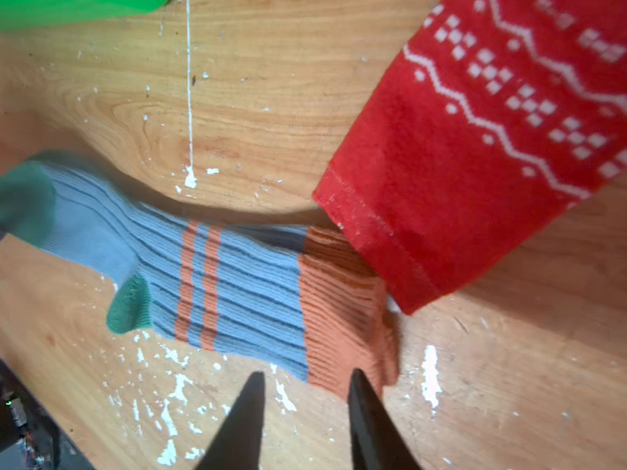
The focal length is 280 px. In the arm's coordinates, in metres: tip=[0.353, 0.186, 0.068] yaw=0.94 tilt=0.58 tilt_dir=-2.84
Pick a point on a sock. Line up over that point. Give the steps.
Sock: at (271, 293)
Where the gripper would land: (347, 336)
Gap right in the image ≈ -0.046 m
Gap up in the image ≈ 0.010 m
Image right, in the arm's axes = (cos(yaw), sin(yaw)) = (cos(0.94), sin(0.94)) = (0.590, 0.808)
Image up, in the arm's axes = (-sin(yaw), cos(yaw)) = (-0.808, 0.590)
Move = gap right × image right + gap up × image up = -0.046 × (0.590, 0.808) + 0.010 × (-0.808, 0.590) = (-0.035, -0.031) m
Goal = tip + move = (0.353, 0.186) + (-0.035, -0.031) = (0.318, 0.155) m
Distance to move = √((-0.035)² + (-0.031)²) = 0.047 m
Already lined up (within 0.02 m)? 0.047 ≥ 0.02, so no
